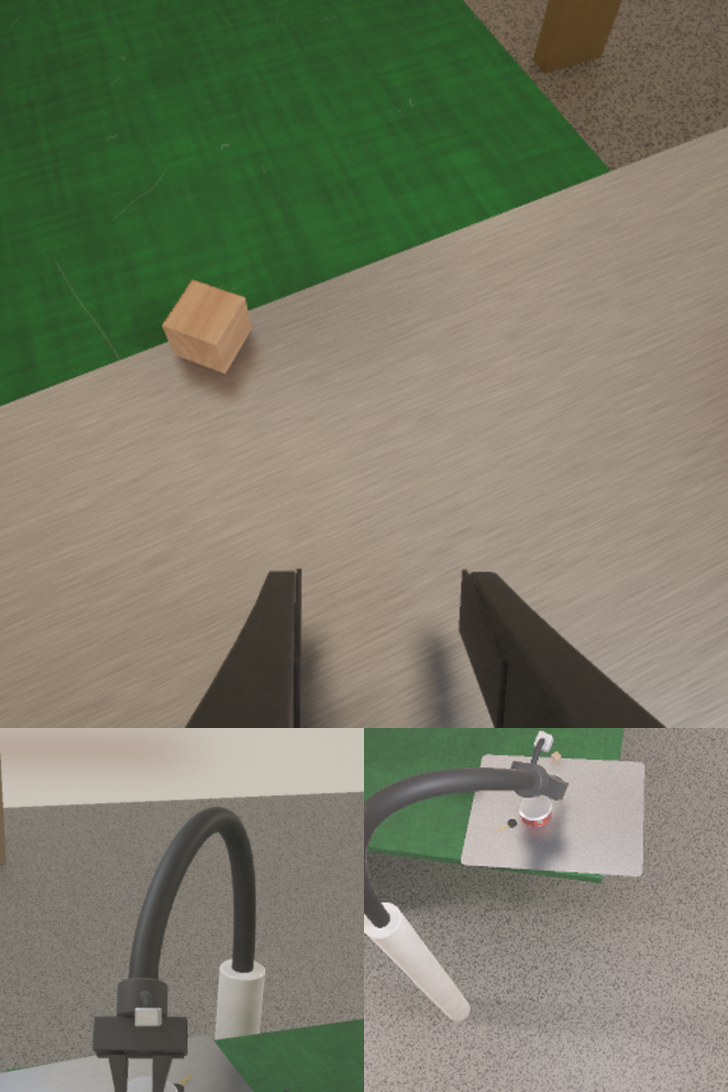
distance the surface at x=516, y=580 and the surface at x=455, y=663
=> Approx. 2.8 centimeters
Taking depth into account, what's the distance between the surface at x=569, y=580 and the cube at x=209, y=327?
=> Approx. 12.6 centimeters
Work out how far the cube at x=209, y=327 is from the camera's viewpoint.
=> Approx. 19.6 centimeters
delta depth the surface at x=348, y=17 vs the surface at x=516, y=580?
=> Approx. 13.5 centimeters
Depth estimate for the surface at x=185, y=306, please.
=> Approx. 20.0 centimeters
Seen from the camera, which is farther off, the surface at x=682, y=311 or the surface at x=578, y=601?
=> The surface at x=682, y=311
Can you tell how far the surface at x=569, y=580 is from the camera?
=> Approx. 18.1 centimeters
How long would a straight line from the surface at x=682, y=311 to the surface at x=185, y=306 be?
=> Approx. 16.4 centimeters
